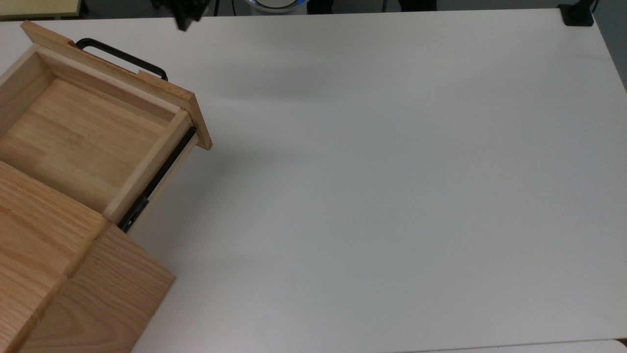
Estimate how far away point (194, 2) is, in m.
0.647
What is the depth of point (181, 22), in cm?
67.9
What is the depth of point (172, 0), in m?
0.636
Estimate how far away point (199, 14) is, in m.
0.631
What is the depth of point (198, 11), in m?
0.624
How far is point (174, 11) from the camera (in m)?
0.652
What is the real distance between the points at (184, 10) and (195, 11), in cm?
2.1
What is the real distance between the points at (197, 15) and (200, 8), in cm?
2.1
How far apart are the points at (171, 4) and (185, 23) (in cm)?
3.6
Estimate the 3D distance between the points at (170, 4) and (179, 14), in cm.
2.5
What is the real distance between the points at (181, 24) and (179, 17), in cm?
1.5
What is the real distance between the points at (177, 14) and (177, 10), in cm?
0.6
